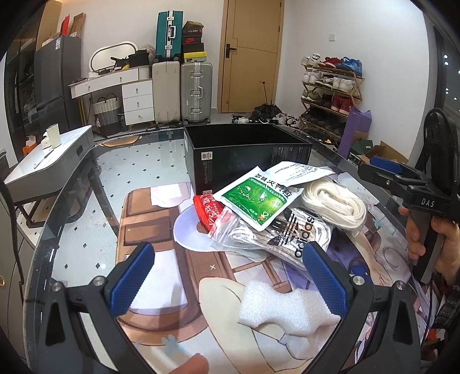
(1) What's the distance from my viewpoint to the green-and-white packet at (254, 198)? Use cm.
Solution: 17.5 cm.
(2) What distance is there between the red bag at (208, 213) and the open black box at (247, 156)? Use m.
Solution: 0.084 m.
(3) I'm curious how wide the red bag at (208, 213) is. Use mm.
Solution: 27 mm.
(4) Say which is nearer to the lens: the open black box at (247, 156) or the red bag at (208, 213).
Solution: The red bag.
